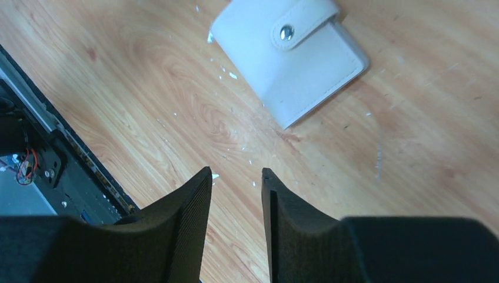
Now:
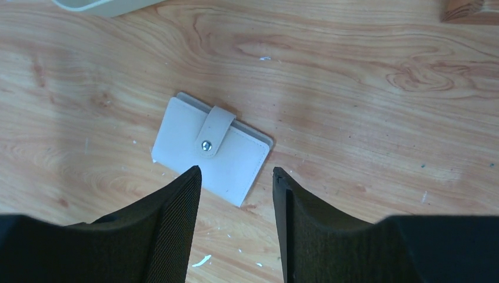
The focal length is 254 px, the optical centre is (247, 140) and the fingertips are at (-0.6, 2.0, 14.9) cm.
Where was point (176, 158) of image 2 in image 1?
[239, 40]
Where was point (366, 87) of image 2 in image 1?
out of view
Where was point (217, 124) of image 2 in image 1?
[311, 9]
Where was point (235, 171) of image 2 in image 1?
[303, 82]
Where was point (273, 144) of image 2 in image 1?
[366, 69]
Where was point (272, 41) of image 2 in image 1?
out of view
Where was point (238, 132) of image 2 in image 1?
[332, 33]
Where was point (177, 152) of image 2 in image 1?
[244, 33]
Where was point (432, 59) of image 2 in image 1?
out of view
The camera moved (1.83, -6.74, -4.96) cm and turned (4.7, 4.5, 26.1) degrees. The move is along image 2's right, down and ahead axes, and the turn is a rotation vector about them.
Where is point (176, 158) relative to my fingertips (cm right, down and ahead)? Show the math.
Match in image 1: (239, 40)
Lens distortion: small
With the camera's turn undone = (239, 40) rotated by (-4.7, -4.5, -26.1) degrees = (182, 79)
Shift in y = 79 - 158 = -79 px
Pixels from centre = 79 - 140 = -61 px
Depth = (focal length * move down - pixels from centre * move ahead) / shift = (254 * (-6.74) - (-61) * (-4.96)) / (-79) = (-1711.96 - 302.56) / (-79) = -2014.52 / (-79) = 25.5 cm
Right of the camera = (x - centre x) * depth / focal length = (176 - 247) * 25.5 / 254 = -7.1 cm
Down from the camera = (y - centre y) * depth / focal length = (158 - 140) * 25.5 / 254 = 1.8 cm
Offset = (right, down, depth) - fingertips = (-7.1, 1.8, 25.5) - (-0.6, 2.0, 14.9) = (-6.5, -0.2, 10.6) cm
Between the fingers? no
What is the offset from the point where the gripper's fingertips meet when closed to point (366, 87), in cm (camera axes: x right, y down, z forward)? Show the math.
Match in image 1: out of view, so can't triangulate
Estimated depth: about 20.3 cm
Right of the camera = (x - centre x) * depth / focal length = (366 - 247) * 20.3 / 254 = 9.5 cm
Down from the camera = (y - centre y) * depth / focal length = (87 - 140) * 20.3 / 254 = -4.2 cm
Offset = (right, down, depth) - fingertips = (9.5, -4.2, 20.3) - (-0.6, 2.0, 14.9) = (10.1, -6.2, 5.4) cm
Between the fingers? no
